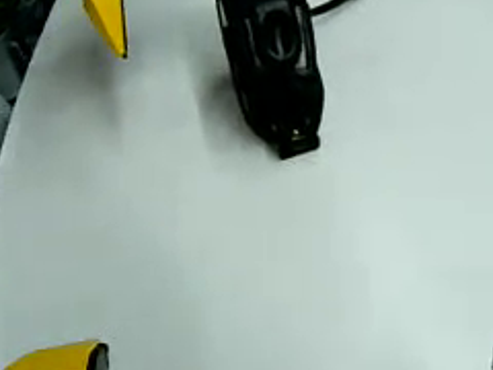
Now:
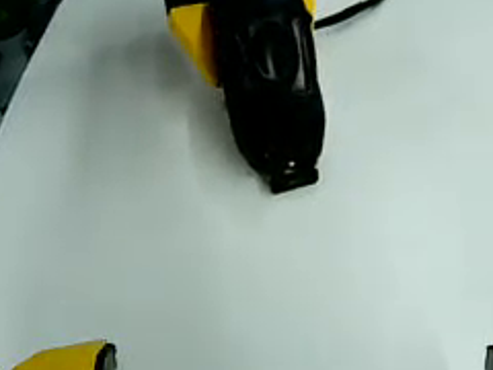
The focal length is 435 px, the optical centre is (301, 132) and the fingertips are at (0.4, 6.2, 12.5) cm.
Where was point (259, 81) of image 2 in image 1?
[268, 61]
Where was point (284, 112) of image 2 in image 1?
[290, 87]
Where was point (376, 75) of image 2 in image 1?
[364, 58]
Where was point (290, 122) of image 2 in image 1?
[294, 97]
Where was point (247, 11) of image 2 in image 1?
[254, 1]
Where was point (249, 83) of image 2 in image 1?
[259, 63]
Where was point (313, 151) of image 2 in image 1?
[314, 123]
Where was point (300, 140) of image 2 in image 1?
[303, 114]
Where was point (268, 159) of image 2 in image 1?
[275, 131]
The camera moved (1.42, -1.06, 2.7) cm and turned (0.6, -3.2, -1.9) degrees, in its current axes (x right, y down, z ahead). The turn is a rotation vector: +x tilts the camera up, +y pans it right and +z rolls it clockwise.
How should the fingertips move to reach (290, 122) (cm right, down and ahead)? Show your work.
Match in image 1: (294, 97)
Lens distortion: small
Without the rotation = (294, 97) rotated by (-0.6, 3.2, 1.9) degrees = (319, 102)
Parallax in x = 319 - 290 = 29 px
Pixels from centre = 319 - 301 = 18 px
Depth = (focal length · move right - pixels from centre · move ahead) / parallax = (435 · 1.42 - 18 · 2.7) / 29 = (617.7 - 48.6) / 29 = 569.1 / 29 = 19.6 cm
Right of the camera = (x - centre x) · depth / focal length = (290 - 301) · 19.6 / 435 = -0.5 cm
Down from the camera = (y - centre y) · depth / focal length = (122 - 132) · 19.6 / 435 = -0.5 cm
Offset = (right, down, depth) - fingertips = (-0.5, -0.5, 19.6) - (0.4, 6.2, 12.5) = (-0.9, -6.7, 7.1) cm
Between the fingers? no
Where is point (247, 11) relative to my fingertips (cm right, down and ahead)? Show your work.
Match in image 1: (254, 1)
Lens distortion: small
Without the rotation = (254, 1) rotated by (-0.6, 3.2, 1.9) degrees = (283, 5)
Parallax in x = 283 - 247 = 36 px
Pixels from centre = 283 - 301 = -18 px
Depth = (focal length · move right - pixels from centre · move ahead) / parallax = (435 · 1.42 - (-18) · 2.7) / 36 = (617.7 - (-48.6)) / 36 = 666.3 / 36 = 18.5 cm
Right of the camera ≈ -2.4 cm
Down from the camera ≈ -5.4 cm
Offset = (right, down, depth) - fingertips = (-2.4, -5.4, 18.5) - (0.4, 6.2, 12.5) = (-2.8, -11.6, 6.0) cm
Between the fingers? no
